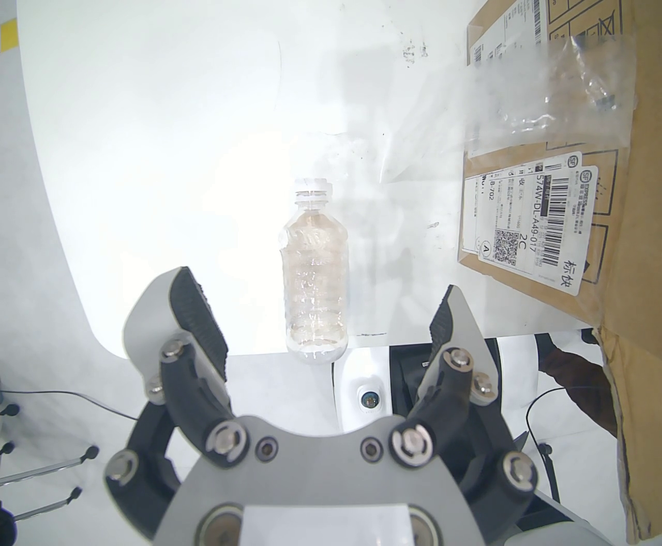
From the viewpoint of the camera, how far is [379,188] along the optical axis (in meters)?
0.26

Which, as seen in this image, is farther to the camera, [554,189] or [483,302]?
[483,302]

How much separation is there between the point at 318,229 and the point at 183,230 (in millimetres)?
155

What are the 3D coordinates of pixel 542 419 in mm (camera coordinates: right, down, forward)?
(1100, 717, 1142)

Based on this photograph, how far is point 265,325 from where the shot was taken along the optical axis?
12.03 inches

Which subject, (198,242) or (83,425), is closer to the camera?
(198,242)

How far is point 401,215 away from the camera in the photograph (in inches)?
10.58

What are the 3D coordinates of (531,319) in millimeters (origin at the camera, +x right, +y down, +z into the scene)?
(271, 57, 306)

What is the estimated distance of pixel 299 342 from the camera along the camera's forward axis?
0.26m

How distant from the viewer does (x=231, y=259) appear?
0.923ft

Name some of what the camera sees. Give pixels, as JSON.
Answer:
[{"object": "clear plastic bottle", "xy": [313, 269]}, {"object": "clear plastic bag", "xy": [537, 99]}]

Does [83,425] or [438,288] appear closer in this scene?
[438,288]

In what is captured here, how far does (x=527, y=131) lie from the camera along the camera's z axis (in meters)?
0.17

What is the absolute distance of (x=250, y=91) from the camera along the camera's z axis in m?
0.23

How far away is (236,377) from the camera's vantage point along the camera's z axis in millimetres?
1053

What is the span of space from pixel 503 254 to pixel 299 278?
181 millimetres

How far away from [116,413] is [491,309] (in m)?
1.50

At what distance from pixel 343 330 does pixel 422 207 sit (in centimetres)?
15.9
